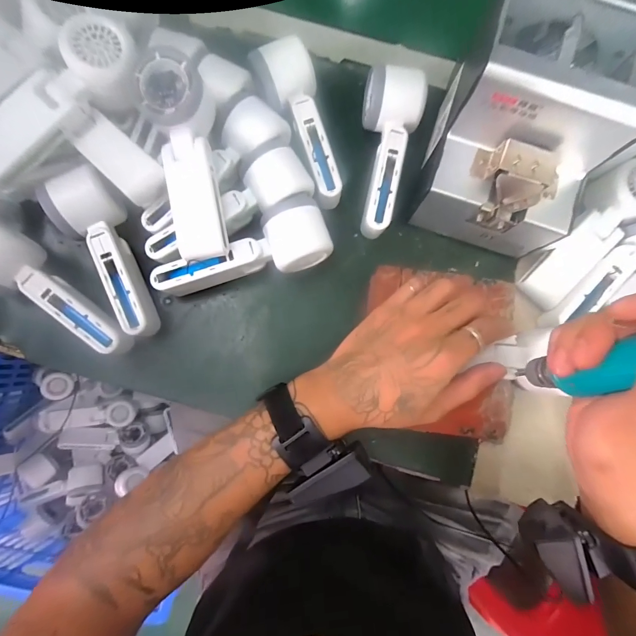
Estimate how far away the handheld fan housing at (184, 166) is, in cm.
31.4
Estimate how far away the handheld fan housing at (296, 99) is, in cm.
35.4
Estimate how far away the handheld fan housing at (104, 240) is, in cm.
33.6
